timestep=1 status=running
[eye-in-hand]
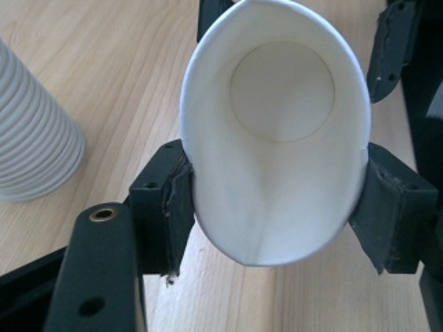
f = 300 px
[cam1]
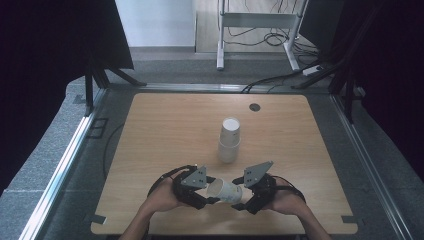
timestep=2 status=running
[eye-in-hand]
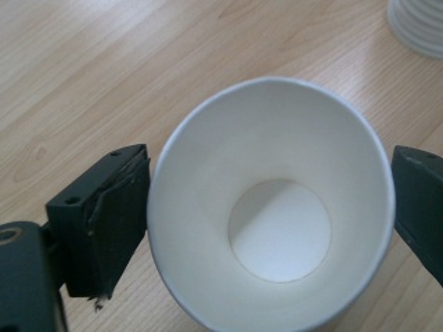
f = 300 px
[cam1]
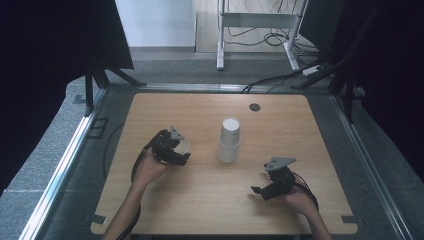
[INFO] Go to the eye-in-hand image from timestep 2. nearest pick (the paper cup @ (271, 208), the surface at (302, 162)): the surface at (302, 162)
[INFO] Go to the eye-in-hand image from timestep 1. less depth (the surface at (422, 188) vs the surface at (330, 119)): the surface at (422, 188)
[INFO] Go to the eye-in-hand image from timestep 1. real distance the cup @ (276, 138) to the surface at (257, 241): 53mm
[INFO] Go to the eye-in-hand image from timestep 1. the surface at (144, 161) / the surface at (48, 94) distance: 73mm
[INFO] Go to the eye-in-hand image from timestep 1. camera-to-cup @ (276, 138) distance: 135mm
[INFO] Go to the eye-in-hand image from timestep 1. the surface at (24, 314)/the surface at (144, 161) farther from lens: the surface at (144, 161)
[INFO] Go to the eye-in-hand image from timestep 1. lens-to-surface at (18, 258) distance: 199mm
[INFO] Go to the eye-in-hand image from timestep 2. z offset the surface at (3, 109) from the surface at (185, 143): 137mm
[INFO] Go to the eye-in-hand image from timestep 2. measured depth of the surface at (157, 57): 218mm
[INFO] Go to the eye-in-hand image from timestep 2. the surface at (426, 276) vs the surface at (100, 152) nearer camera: the surface at (426, 276)
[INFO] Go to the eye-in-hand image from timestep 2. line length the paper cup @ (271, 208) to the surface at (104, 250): 94mm
